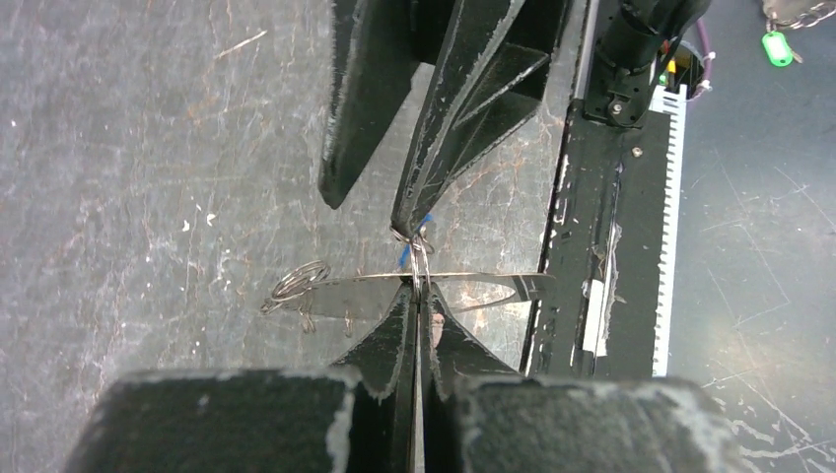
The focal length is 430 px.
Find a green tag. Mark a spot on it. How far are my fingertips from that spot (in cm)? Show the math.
Where the fingertips would meet: pixel (419, 291), depth ~ 14.9 cm
Green tag: pixel (779, 51), depth ~ 51.5 cm
Forward = object depth - fingertip depth = 51.5 - 14.9 = 36.6 cm
Right of the fingertips ~ 43.4 cm
Down from the fingertips ~ -24.5 cm
Distance = sqrt(forward**2 + right**2 + down**2) = sqrt(36.6**2 + 43.4**2 + (-24.5)**2) = 61.8 cm
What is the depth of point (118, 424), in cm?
3.1
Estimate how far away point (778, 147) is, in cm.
47.6
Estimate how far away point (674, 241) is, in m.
0.434
